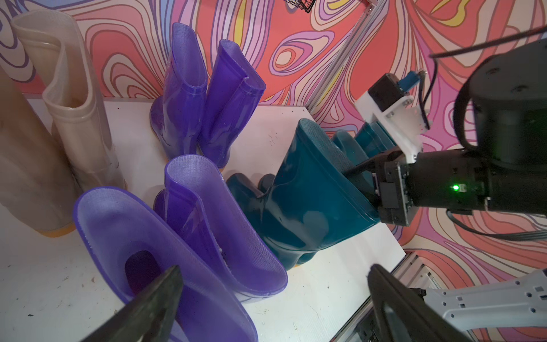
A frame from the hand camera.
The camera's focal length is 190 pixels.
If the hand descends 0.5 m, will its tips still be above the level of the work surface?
no
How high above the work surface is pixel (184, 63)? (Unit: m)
0.269 m
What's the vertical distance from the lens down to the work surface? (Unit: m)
0.445 m
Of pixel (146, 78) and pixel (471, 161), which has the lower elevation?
pixel (146, 78)
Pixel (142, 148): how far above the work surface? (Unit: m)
0.000 m
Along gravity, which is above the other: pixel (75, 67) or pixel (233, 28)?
pixel (75, 67)
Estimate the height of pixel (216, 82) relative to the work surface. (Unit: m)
0.220 m
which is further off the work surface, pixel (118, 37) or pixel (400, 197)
pixel (400, 197)
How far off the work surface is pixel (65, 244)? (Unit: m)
0.000 m
